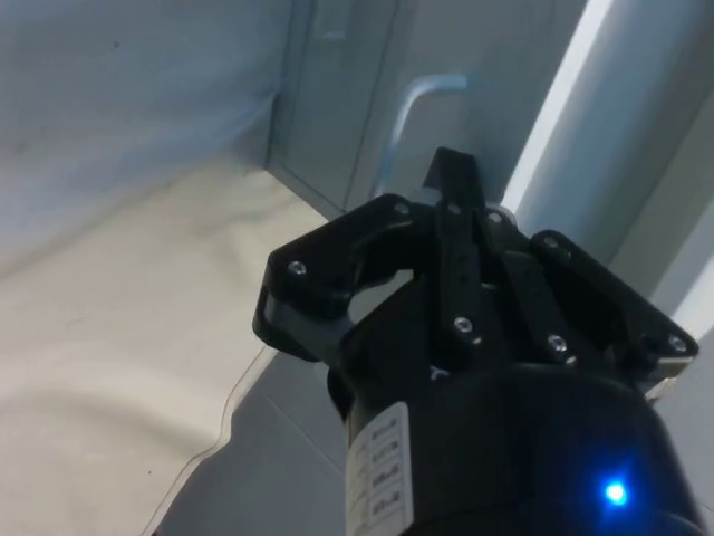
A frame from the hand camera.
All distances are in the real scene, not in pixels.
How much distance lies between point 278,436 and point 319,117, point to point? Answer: around 1087 mm
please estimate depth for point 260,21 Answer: around 495 mm
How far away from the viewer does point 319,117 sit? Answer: around 529 mm
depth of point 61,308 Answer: around 523 mm
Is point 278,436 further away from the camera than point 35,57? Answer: yes
